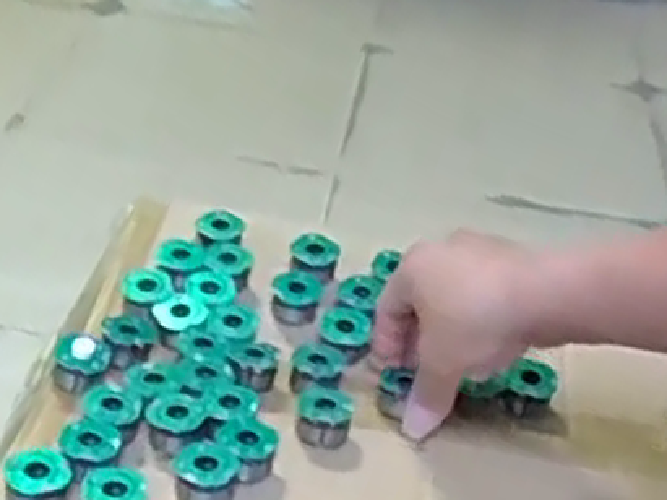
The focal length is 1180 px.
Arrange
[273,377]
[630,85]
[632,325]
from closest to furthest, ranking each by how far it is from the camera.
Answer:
[632,325] → [273,377] → [630,85]

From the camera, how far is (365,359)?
71.7 centimetres

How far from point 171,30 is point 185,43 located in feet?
0.11

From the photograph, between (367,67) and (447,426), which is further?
(367,67)

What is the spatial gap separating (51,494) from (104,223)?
1071mm

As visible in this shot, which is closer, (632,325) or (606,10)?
(632,325)

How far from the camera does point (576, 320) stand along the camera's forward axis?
56.3cm

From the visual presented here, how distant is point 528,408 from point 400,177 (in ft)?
4.20

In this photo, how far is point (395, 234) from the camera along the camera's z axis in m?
1.66

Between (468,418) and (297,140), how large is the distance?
131.5 cm

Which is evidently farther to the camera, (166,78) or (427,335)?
(166,78)

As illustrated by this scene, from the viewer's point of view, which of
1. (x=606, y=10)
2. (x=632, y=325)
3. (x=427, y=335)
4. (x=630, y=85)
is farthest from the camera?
(x=606, y=10)

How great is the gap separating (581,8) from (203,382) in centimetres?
192.1

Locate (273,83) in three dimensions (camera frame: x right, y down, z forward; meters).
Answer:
(-0.104, -0.286, 2.038)

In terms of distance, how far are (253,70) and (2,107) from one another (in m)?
0.45

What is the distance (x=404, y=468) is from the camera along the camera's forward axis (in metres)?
0.64

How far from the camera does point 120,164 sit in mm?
1626

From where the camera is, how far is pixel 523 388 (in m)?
0.70

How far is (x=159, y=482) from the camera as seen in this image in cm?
59.6

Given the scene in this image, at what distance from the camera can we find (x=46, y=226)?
5.265 ft

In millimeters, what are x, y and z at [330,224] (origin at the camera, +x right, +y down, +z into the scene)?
(-5, -36, 1680)

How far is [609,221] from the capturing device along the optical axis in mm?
1753

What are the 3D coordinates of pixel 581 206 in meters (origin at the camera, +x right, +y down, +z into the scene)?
(0.376, -0.065, 1.820)
